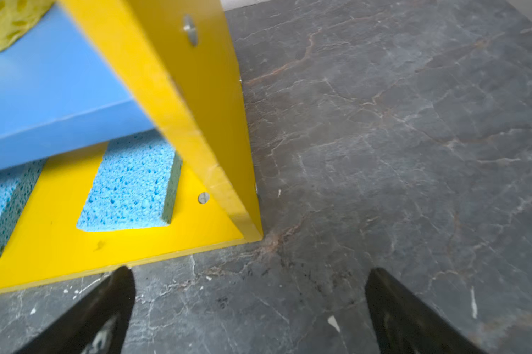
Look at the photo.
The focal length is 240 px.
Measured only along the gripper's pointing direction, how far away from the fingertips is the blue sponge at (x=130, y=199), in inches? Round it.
3in
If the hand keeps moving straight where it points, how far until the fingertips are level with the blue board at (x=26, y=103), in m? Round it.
0.01m
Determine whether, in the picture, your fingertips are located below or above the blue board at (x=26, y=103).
below
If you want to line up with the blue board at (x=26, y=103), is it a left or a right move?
left
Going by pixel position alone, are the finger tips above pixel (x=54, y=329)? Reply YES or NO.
YES
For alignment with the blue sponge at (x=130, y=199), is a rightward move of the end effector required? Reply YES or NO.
NO
